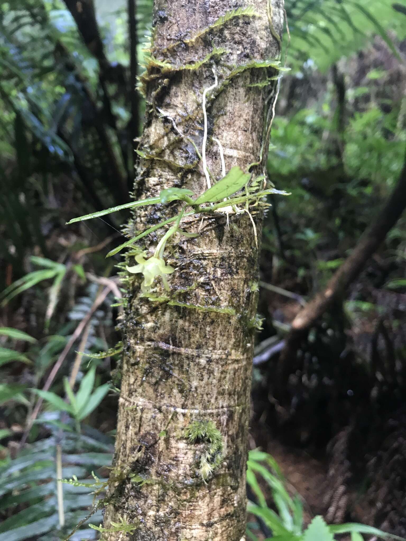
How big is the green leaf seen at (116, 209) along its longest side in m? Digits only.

0.045

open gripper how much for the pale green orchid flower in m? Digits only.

0.023

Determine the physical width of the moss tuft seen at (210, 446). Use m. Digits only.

0.019

